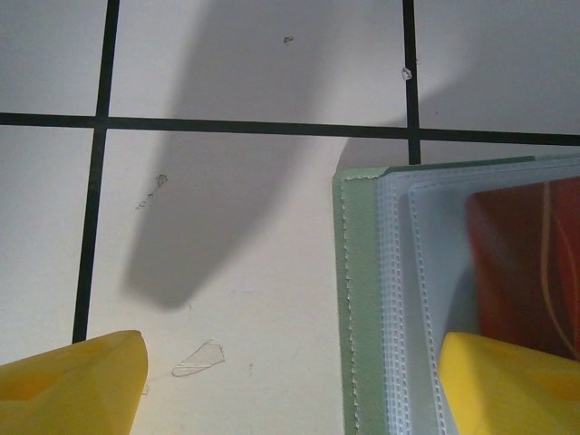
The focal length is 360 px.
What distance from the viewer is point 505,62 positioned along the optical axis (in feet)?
0.400

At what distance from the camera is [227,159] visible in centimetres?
11.2

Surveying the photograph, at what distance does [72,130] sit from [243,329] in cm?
8.1

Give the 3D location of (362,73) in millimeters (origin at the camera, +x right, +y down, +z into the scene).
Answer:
(25, -48, 119)

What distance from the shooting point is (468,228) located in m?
0.101

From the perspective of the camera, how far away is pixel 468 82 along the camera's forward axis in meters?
0.120

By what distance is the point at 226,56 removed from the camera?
0.117 m

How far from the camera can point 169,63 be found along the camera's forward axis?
0.379 ft

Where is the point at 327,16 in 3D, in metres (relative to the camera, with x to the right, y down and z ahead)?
(0.013, -0.069, 0.121)

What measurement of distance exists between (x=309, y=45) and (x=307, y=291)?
80 millimetres

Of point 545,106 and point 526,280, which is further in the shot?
point 545,106

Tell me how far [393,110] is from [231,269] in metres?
0.073

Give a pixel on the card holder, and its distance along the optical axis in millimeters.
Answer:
[362, 317], 106 millimeters

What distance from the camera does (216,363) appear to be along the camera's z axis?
0.337ft

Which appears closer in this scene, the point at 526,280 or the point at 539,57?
the point at 526,280

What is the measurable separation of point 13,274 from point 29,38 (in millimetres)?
75

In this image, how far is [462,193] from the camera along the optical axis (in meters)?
0.104
